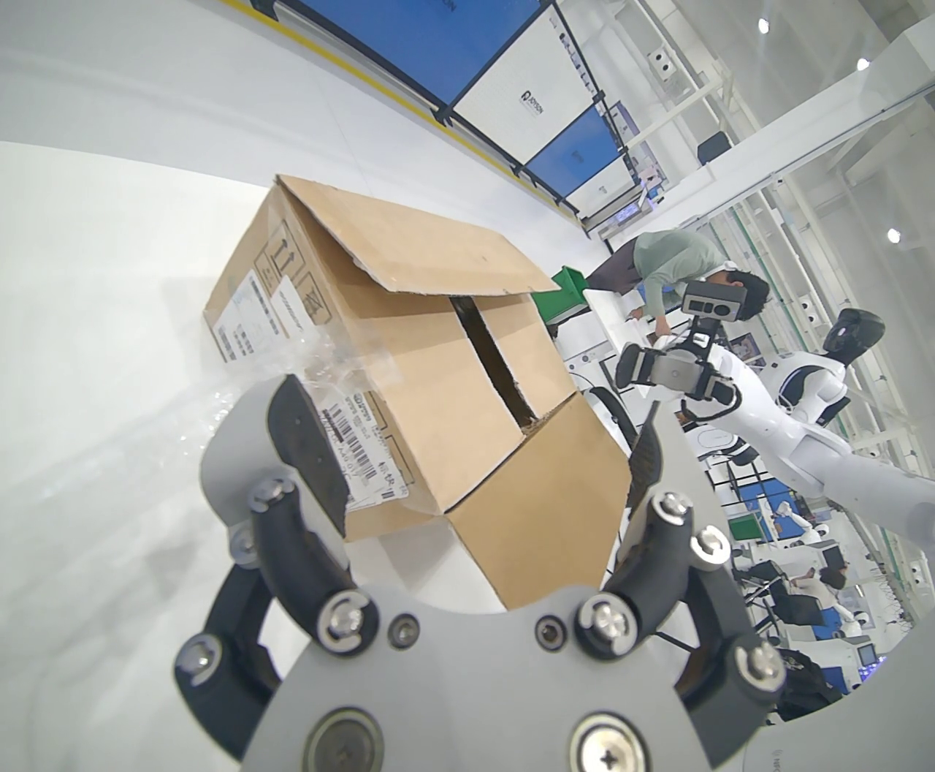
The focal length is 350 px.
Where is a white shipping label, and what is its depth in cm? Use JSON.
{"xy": [371, 473], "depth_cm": 22.7}
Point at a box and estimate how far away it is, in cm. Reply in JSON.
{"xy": [475, 427], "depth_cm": 25.9}
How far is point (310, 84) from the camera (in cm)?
168.0
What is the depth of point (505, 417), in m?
0.295
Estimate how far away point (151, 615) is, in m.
0.204
